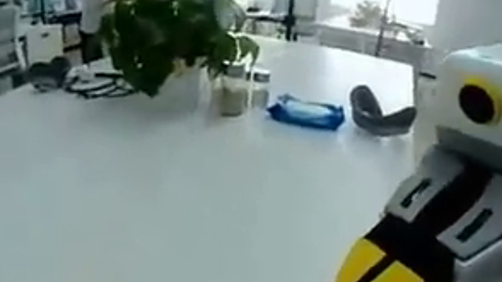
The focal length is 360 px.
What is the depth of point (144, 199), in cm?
51.5
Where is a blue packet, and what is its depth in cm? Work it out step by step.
Pixel: (294, 111)
Edges: (272, 106), (344, 120)
Size in the image = √((344 - 272)² + (120 - 106)²) = 73 px
Physical size ≈ 17.1 cm
Distance from the camera = focal length × physical size / size in the image = 360 × 17.1 / 73 = 84.3 cm
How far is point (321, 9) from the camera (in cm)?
522.4
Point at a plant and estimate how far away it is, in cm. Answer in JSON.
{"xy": [157, 35], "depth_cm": 66.6}
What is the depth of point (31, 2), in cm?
285.5
